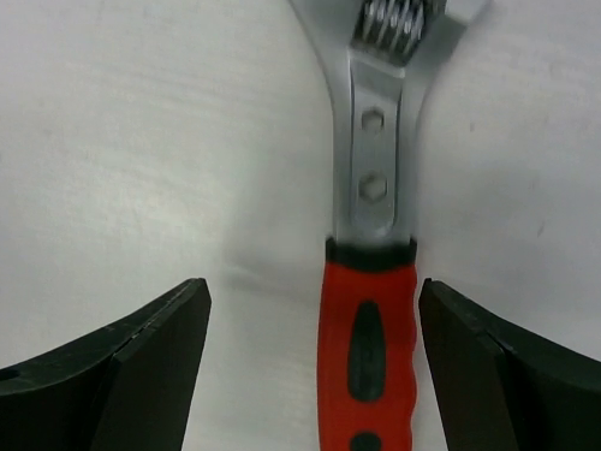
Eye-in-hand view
How far away from the viewer does point (317, 131) sit? No need to be exact. 146 millimeters.
How far away from the viewer does the adjustable wrench located at (367, 371) sit? No need to be exact. 156 millimeters.
How far away from the viewer does point (12, 47) sit? No need to be exact. 143 millimeters.
How far away from the viewer does point (214, 423) sit? No need to be exact. 191 millimeters.
How far away from the viewer does point (548, 92) sit? No need to be exact. 137 millimeters.
How far away from the viewer does point (216, 65) sit? No need to be exact. 141 millimeters.
Judging from the image, how far is point (216, 65) from the adjustable wrench located at (367, 371)? No need to be exact. 108 millimeters.
